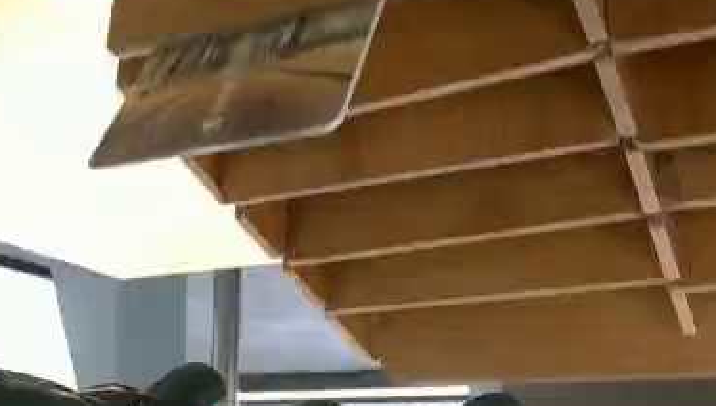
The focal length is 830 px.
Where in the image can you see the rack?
(661, 138)

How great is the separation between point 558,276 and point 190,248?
1.522ft

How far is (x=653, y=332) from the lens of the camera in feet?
0.75

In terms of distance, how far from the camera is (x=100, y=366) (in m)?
1.47

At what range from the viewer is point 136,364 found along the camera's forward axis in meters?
1.49

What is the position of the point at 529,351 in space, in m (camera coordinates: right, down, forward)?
(0.051, 0.044, 0.248)

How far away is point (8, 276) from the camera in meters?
3.50

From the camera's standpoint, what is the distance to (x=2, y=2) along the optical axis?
0.30 meters

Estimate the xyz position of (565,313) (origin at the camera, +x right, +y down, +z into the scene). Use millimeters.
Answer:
(61, 32, 244)

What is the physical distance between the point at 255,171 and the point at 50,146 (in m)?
0.29

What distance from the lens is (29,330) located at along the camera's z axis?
3538 millimetres

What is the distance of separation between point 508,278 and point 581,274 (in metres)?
0.02

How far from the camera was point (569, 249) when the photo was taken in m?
0.22

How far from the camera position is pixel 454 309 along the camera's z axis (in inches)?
10.33

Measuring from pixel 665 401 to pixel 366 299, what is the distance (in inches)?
6.19
